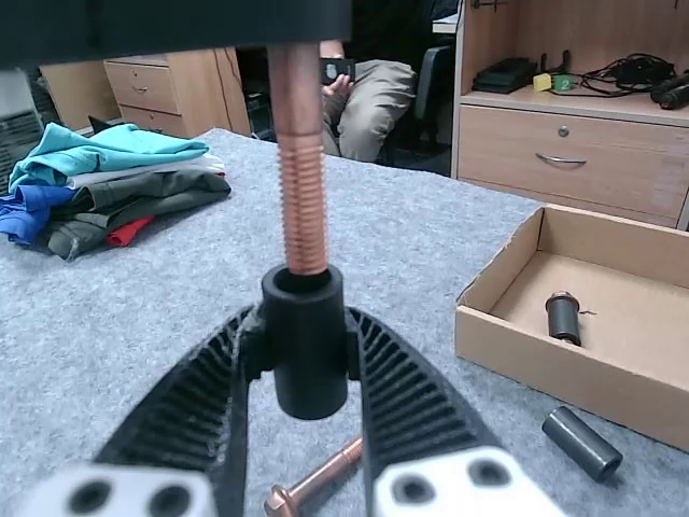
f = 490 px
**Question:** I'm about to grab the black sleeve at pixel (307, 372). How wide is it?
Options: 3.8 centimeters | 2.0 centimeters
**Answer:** 2.0 centimeters

